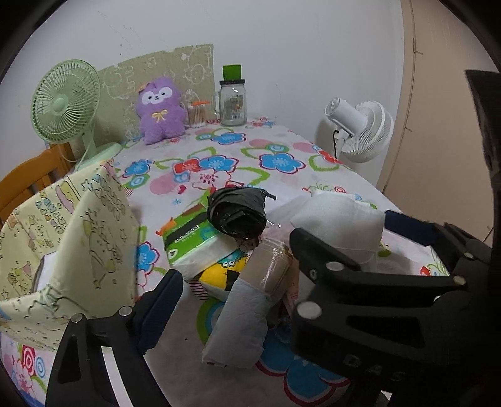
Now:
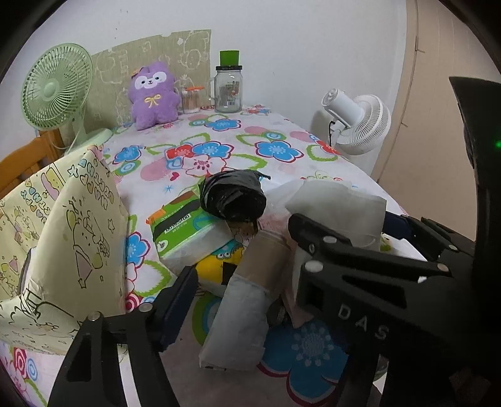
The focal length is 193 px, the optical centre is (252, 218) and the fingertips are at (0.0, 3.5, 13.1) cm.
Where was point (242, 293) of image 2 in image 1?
[244, 297]
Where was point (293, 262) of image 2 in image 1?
[295, 269]
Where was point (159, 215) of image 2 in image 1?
[170, 226]
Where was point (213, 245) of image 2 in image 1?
[219, 254]
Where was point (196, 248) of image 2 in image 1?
[204, 256]
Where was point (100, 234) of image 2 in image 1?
[113, 242]
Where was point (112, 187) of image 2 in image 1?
[124, 199]
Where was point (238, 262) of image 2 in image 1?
[241, 269]
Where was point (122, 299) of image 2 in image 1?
[132, 302]
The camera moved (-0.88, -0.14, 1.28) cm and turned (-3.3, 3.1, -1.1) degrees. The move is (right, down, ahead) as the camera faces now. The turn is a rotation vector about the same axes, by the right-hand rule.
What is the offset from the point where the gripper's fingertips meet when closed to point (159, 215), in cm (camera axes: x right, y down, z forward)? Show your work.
In image 1: (170, 226)
Lens distortion: small
With the camera's turn undone = (170, 226) rotated by (3.3, -3.1, 1.1) degrees = (157, 213)
Disparity in x = 157 − 159 = -2 px, too small to triangulate
Estimated depth ≈ 15.3 cm
Right of the camera ≈ -8.0 cm
Down from the camera ≈ -0.3 cm
Offset = (right, down, depth) − fingertips = (-8.0, -0.3, 15.3) − (0.0, 3.5, 13.1) = (-8.0, -3.8, 2.2) cm
Between the fingers? no
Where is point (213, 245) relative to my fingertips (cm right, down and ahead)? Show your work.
In image 1: (219, 254)
Lens distortion: small
With the camera's turn undone = (219, 254) rotated by (3.3, -3.1, 1.1) degrees = (208, 242)
Disparity in x = 208 − 213 = -5 px, too small to triangulate
Estimated depth ≈ 13.8 cm
Right of the camera = (x − centre x) × depth ÷ focal length = (213 − 252) × 13.8 ÷ 193 = -2.8 cm
Down from the camera = (y − centre y) × depth ÷ focal length = (245 − 218) × 13.8 ÷ 193 = 1.9 cm
Offset = (right, down, depth) − fingertips = (-2.8, 1.9, 13.8) − (0.0, 3.5, 13.1) = (-2.8, -1.6, 0.7) cm
Between the fingers? maybe
